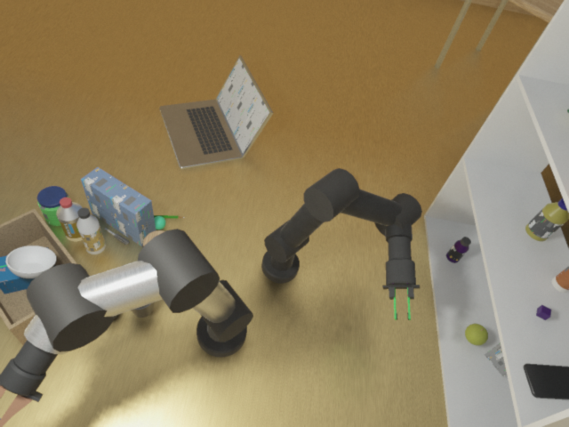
Question: Say which is more distant from the camera: the jar at (51, 203) or the spot at pixel (188, 146).
Answer: The spot at pixel (188, 146)

Question: Say which is more distant from the camera: the spot at pixel (61, 213) or the spot at pixel (269, 76).
Answer: The spot at pixel (269, 76)

Question: Say which is more distant from the camera: the bowl at (30, 261) or the spot at pixel (82, 99).
Answer: The spot at pixel (82, 99)

Question: Depth check: is the spot at pixel (354, 233) in front of the bottle at (69, 218) from the camera's point of view?
Answer: No

Question: What's the distance from my viewpoint to the spot at pixel (179, 318), in feet? Roughly is fine. Write numbers in words.
Answer: Four feet

Question: How far does the spot at pixel (391, 294) lie from the point of view of this shot, in feet? Roughly is fine. Write numbers in words.
Answer: Three feet

